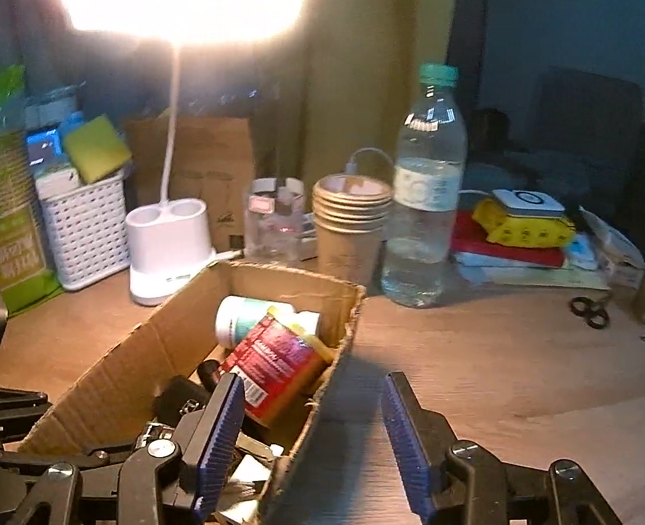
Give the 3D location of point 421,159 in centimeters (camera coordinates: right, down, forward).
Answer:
(8.4, -8.8, 28.8)

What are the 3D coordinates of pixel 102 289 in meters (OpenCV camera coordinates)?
(-0.246, 0.026, 0.346)

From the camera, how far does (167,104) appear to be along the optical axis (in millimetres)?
430

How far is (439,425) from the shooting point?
8.5 centimetres

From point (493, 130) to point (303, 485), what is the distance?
1.946 ft

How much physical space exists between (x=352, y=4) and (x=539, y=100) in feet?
1.244

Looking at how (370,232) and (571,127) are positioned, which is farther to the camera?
(571,127)

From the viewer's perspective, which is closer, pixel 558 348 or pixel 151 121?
pixel 558 348

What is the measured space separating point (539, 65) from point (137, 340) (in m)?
0.693

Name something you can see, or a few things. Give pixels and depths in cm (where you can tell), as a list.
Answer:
- water bottle [424,185]
- box [126,366]: 19.5 cm
- red can [277,366]: 20.0 cm
- pill bottle [248,313]: 26.0 cm

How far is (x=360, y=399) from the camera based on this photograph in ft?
0.837

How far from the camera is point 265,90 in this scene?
0.423 meters

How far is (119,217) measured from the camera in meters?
0.354

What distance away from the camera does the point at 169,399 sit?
0.210 metres

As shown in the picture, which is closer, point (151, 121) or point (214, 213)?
point (151, 121)

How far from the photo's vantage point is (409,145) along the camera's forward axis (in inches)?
11.47

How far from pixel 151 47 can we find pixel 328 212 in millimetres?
358

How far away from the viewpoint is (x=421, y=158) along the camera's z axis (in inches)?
11.35
